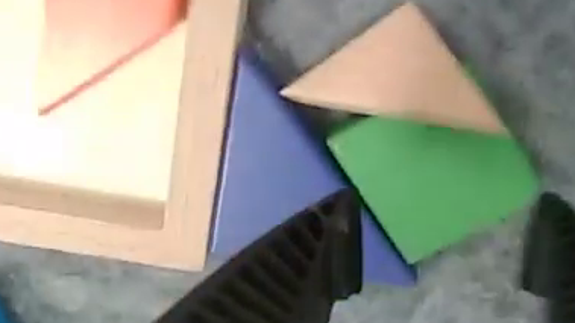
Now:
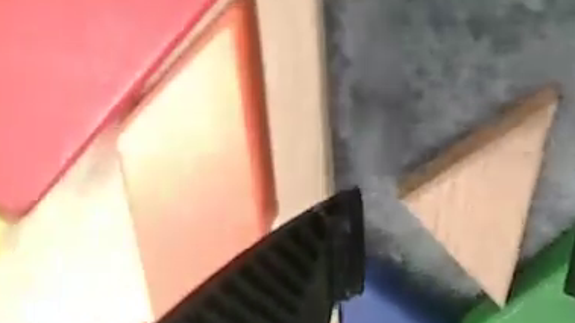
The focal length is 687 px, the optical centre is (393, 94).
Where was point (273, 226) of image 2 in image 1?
[187, 14]
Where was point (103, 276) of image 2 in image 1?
[0, 52]
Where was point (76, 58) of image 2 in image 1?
out of view
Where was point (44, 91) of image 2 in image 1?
out of view
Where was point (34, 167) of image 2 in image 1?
out of view
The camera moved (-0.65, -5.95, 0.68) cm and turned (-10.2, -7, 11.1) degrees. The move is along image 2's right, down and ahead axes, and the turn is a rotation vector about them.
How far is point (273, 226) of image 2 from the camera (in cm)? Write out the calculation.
Same point in image 1: (187, 14)
Lens distortion: small
Without the rotation = (187, 14) rotated by (10.2, 7, -11.1) degrees = (247, -75)
Disparity in y = -75 − 226 = -301 px
Pixels from centre = -75 − 94 = -169 px
Depth = (focal length × move down − pixels from centre × move ahead) / disparity = (687 × (-5.95) − (-169) × 0.68) / (-301) = (-4087.65 − (-114.92)) / (-301) = -3972.73 / (-301) = 13.2 cm
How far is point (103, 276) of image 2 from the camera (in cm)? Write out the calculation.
Same point in image 1: (0, 52)
Lens distortion: small
Without the rotation = (0, 52) rotated by (10.2, 7, -11.1) degrees = (87, 0)
Disparity in y = 0 − 276 = -276 px
Pixels from centre = 0 − 94 = -94 px
Depth = (focal length × move down − pixels from centre × move ahead) / disparity = (687 × (-5.95) − (-94) × 0.68) / (-276) = (-4087.65 − (-63.92)) / (-276) = -4023.73 / (-276) = 14.6 cm
